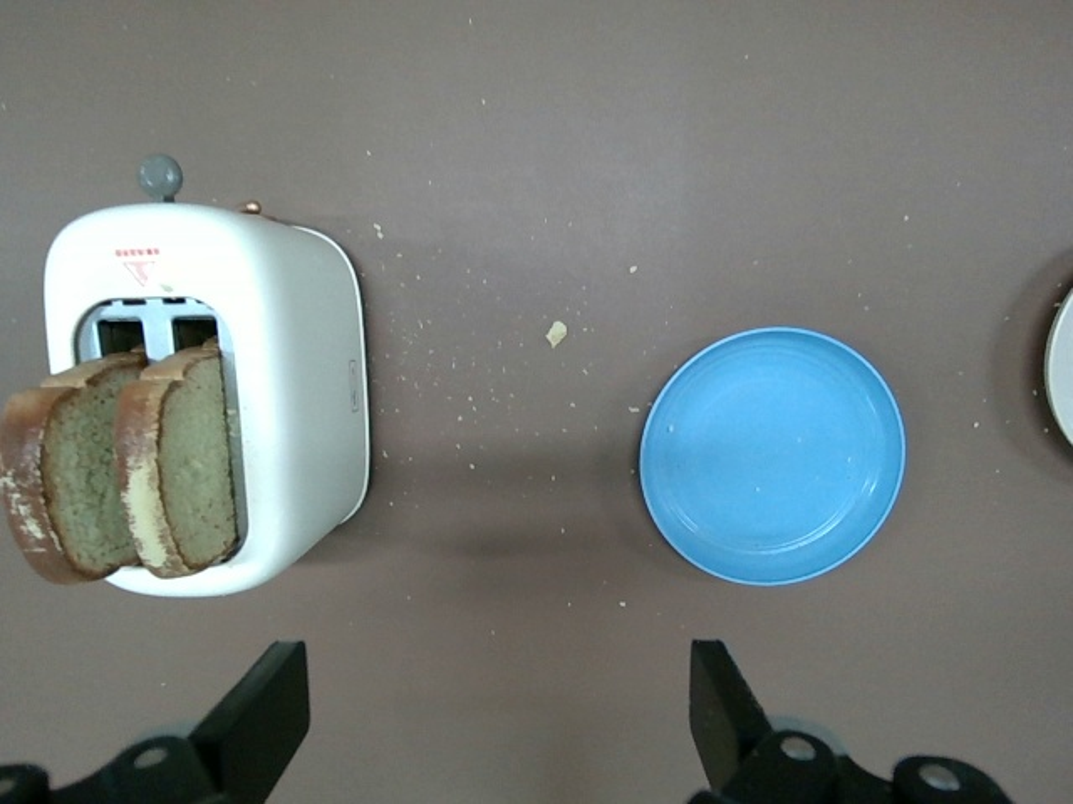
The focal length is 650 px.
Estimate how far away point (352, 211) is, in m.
0.488
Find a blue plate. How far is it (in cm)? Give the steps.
Pixel: (773, 443)
Endpoints: (641, 456), (904, 456)
Span in the image = 904 - 641 = 263 px
Real span: about 19.7 cm
Depth = focal length * real span / span in the image = 650 * 19.7 / 263 = 48.7 cm
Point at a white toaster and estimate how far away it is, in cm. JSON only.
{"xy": [165, 277], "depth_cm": 33.9}
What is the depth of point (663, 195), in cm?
48.0
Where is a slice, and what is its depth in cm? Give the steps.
Pixel: (57, 459)
Endpoints: (64, 582), (74, 368)
Span in the image = sqrt((74 - 64)^2 + (582 - 368)^2) = 214 px
Real span: about 10.2 cm
Depth = focal length * real span / span in the image = 650 * 10.2 / 214 = 31.0 cm
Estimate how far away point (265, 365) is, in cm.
34.9
